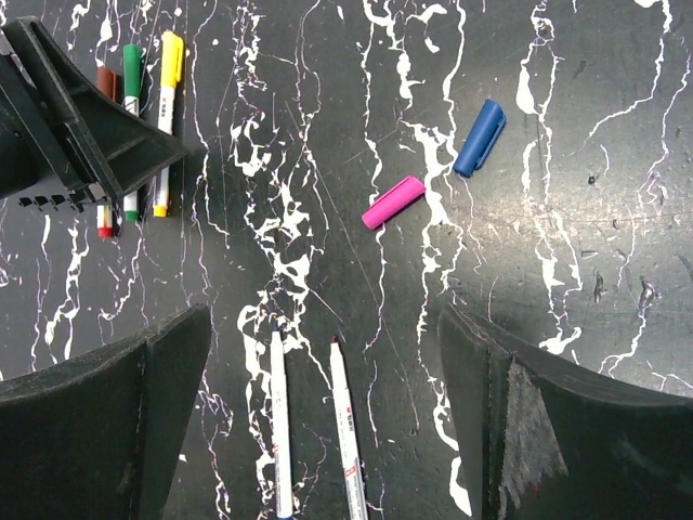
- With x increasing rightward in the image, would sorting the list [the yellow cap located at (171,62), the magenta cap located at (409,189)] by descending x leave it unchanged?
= no
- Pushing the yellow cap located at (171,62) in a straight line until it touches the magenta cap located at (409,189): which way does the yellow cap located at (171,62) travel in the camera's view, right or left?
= right
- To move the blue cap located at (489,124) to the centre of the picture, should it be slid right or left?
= left
